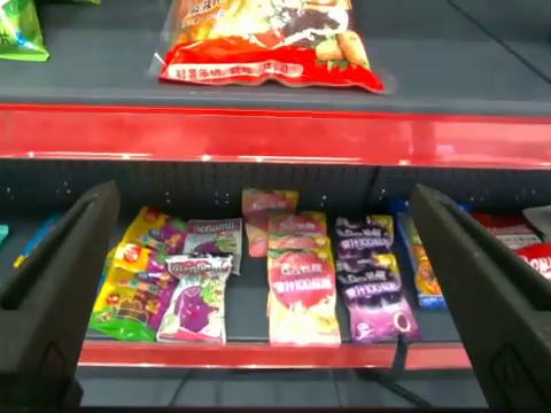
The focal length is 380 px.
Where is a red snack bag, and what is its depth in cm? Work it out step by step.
Pixel: (266, 52)
Opposite edges: (170, 37), (364, 46)
Apparent size = √((364 − 170)² + (46 − 37)²) = 194 px
Physical size ≈ 15.3 cm
Distance = focal length × physical size / apparent size = 380 × 15.3 / 194 = 30.0 cm
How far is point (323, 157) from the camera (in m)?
0.295
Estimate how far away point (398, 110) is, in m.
0.286
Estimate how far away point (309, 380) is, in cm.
92.0
